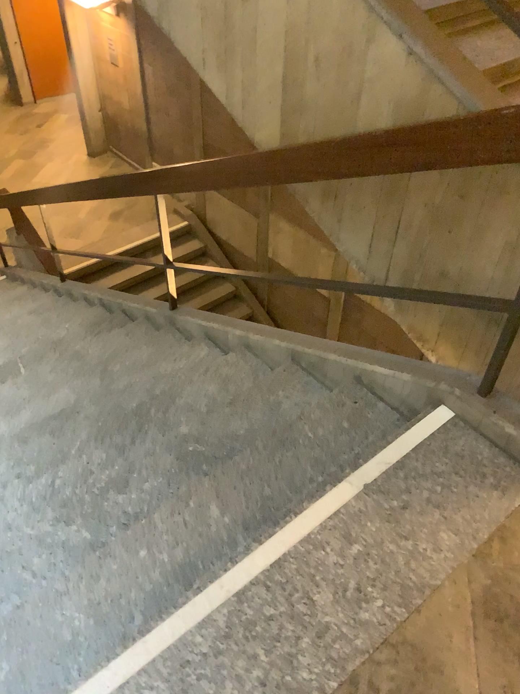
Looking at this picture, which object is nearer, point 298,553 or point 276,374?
point 298,553

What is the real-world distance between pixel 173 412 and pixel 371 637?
1.25m

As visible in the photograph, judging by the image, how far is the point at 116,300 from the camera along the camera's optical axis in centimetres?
392

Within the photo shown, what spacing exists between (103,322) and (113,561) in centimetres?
235

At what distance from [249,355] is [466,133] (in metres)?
1.49

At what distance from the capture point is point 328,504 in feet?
4.95

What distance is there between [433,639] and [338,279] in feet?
4.22

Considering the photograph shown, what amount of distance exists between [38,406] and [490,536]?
6.81ft

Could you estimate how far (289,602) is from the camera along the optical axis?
133cm

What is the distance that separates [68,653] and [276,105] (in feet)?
5.90

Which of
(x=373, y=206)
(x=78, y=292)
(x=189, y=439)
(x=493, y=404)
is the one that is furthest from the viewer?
(x=78, y=292)

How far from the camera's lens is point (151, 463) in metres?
2.02

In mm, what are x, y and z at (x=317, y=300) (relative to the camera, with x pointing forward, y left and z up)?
(2406, -243, 162)

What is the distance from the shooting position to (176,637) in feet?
4.17

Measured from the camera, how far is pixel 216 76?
2.25 metres

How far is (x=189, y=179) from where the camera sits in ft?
7.74

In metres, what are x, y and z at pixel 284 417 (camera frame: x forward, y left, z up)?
(2.06, -0.09, -0.28)

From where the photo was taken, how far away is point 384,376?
6.43 ft

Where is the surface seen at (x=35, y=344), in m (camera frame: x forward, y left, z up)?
(3.62, 1.41, -0.03)

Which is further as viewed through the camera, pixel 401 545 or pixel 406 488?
pixel 406 488

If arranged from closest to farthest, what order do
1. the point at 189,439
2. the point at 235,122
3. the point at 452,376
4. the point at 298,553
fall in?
the point at 298,553 → the point at 452,376 → the point at 189,439 → the point at 235,122

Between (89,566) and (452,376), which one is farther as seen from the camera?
(452,376)

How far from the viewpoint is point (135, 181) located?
2.72m
